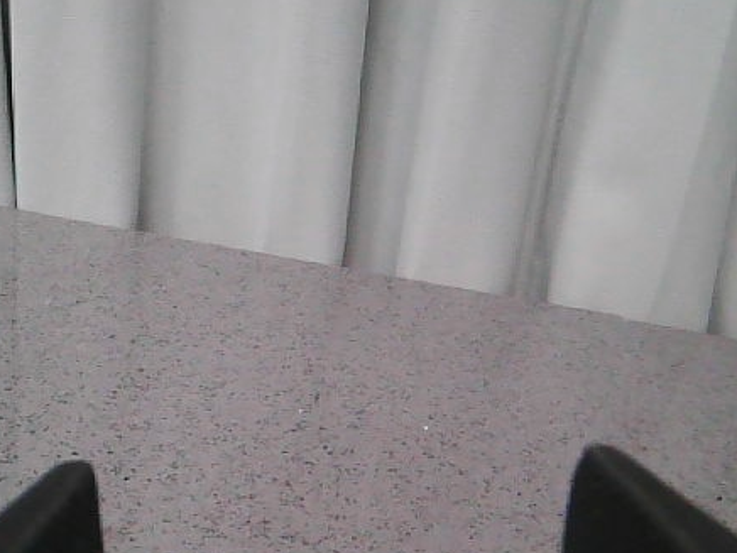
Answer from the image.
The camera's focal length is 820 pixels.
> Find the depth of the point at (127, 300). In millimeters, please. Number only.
552
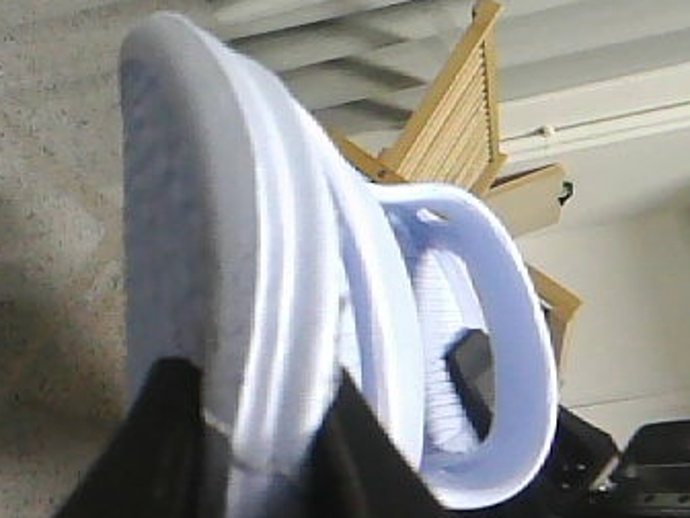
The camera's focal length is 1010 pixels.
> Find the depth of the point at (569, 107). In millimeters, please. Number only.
1391
